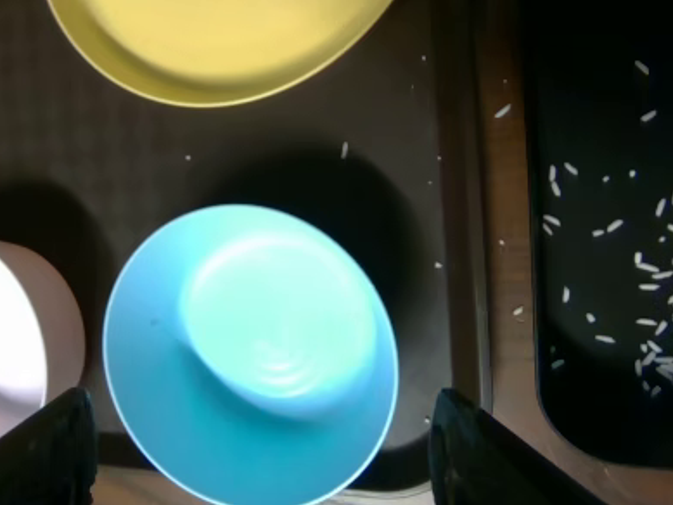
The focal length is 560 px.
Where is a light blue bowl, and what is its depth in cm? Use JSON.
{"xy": [251, 341], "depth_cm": 26.1}
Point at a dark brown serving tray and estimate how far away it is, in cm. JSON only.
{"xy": [78, 163], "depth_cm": 28.8}
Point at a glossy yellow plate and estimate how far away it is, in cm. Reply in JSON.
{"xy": [210, 11], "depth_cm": 25.7}
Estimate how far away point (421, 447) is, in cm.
23.9
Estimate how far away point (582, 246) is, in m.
0.215
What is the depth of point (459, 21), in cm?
22.4
